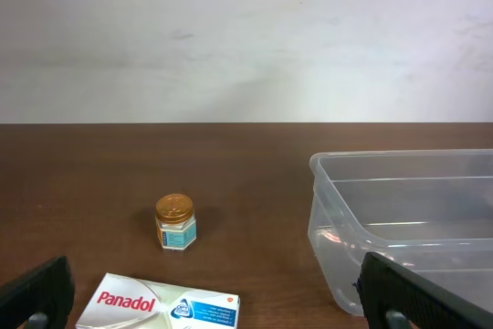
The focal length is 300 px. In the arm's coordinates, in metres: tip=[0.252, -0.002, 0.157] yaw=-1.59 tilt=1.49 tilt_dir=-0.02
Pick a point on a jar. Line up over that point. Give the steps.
Jar: at (174, 206)
Spot straight below the gripper: below the image
Offset right in the image ≈ -0.044 m
Offset up in the image ≈ 0.180 m
Image right, in the arm's axes = (cos(yaw), sin(yaw)) = (cos(-1.59), sin(-1.59)) = (-0.019, -1.000)
Image up, in the arm's axes = (-sin(yaw), cos(yaw)) = (1.000, -0.019)
Move = offset right × image right + offset up × image up = -0.044 × (-0.019, -1.000) + 0.180 × (1.000, -0.019) = (0.181, 0.041) m
Target = tip + move = (0.252, -0.002) + (0.181, 0.041) = (0.433, 0.039) m
Length of the move = √(0.181² + 0.041²) = 0.186 m
Lined up already (within 0.02 m)? 0.186 ≥ 0.02, so no
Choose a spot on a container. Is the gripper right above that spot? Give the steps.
Container: at (410, 205)
Spot straight below the gripper: below the image
Offset right in the image ≈ 0.231 m
Offset up in the image ≈ 0.215 m
Image right, in the arm's axes = (cos(yaw), sin(yaw)) = (cos(-1.59), sin(-1.59)) = (-0.019, -1.000)
Image up, in the arm's axes = (-sin(yaw), cos(yaw)) = (1.000, -0.019)
Move = offset right × image right + offset up × image up = 0.231 × (-0.019, -1.000) + 0.215 × (1.000, -0.019) = (0.211, -0.235) m
Target = tip + move = (0.252, -0.002) + (0.211, -0.235) = (0.463, -0.237) m
Length of the move = √(0.211² + (-0.235)²) = 0.316 m
Lined up (within 0.02 m)? 0.316 ≥ 0.02, so no
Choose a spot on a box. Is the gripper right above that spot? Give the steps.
Box: at (133, 302)
Spot straight below the gripper: below the image
Offset right in the image ≈ -0.066 m
Offset up in the image ≈ 0.084 m
Image right, in the arm's axes = (cos(yaw), sin(yaw)) = (cos(-1.59), sin(-1.59)) = (-0.019, -1.000)
Image up, in the arm's axes = (-sin(yaw), cos(yaw)) = (1.000, -0.019)
Move = offset right × image right + offset up × image up = -0.066 × (-0.019, -1.000) + 0.084 × (1.000, -0.019) = (0.085, 0.064) m
Target = tip + move = (0.252, -0.002) + (0.085, 0.064) = (0.337, 0.062) m
Length of the move = √(0.085² + 0.064²) = 0.106 m
Lined up (within 0.02 m)? 0.106 ≥ 0.02, so no
